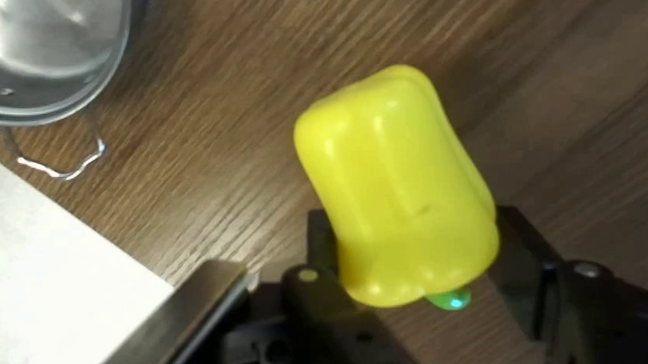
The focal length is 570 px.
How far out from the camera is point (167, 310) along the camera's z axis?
0.363ft

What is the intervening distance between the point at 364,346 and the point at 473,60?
0.476 feet

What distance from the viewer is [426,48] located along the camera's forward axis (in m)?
0.209

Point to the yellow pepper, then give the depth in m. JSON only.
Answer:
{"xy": [401, 186], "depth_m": 0.155}

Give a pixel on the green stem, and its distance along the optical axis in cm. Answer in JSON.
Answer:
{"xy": [452, 300], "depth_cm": 16.4}

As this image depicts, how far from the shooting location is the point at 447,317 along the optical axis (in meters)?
0.269

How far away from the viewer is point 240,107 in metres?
0.232

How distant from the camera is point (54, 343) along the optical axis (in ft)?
4.484

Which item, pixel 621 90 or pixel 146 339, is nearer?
pixel 146 339

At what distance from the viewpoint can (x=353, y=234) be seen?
0.158 metres

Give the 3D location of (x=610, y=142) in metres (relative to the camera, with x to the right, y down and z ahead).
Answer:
(0.109, -0.015, 0.216)

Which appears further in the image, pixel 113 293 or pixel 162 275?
pixel 113 293

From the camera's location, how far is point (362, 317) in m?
0.102

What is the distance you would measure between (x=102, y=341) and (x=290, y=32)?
1.313m

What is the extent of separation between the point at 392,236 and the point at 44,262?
1269mm

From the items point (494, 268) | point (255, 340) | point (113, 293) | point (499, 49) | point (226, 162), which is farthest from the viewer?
point (113, 293)

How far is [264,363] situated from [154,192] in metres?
0.156

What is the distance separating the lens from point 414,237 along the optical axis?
0.154 metres

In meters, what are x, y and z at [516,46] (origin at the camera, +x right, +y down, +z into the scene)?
(0.069, -0.049, 0.205)
